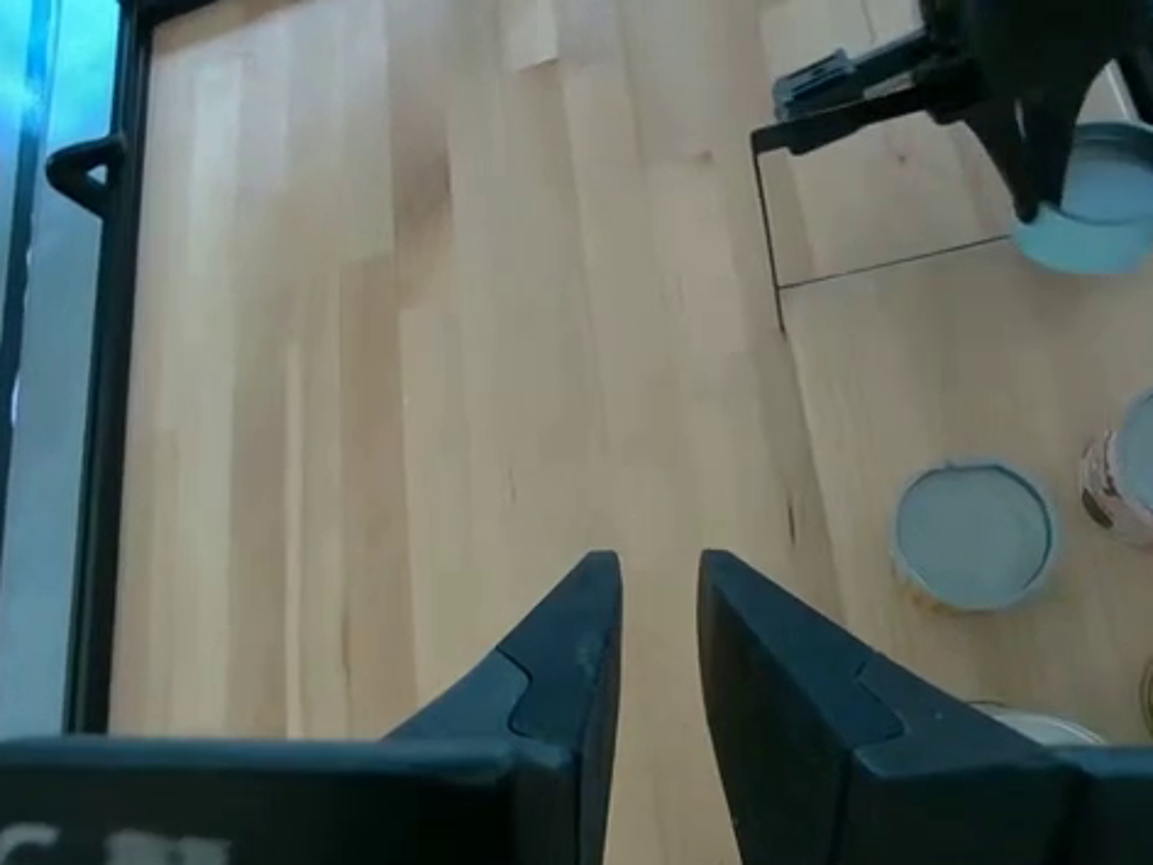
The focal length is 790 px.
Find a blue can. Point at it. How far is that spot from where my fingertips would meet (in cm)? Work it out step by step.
Where the fingertips would meet: at (654, 586), depth ~ 11.0 cm
Blue can: at (1100, 201), depth ~ 34.4 cm
Ahead = object depth - fingertip depth = 34.4 - 11.0 = 23.4 cm
Right of the fingertips ~ 21.9 cm
Down from the fingertips ~ -12.7 cm
Straight-line distance = sqrt(ahead**2 + right**2 + down**2) = sqrt(23.4**2 + 21.9**2 + (-12.7)**2) = 34.5 cm
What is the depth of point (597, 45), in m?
0.577
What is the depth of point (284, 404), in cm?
57.5
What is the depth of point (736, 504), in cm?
45.8
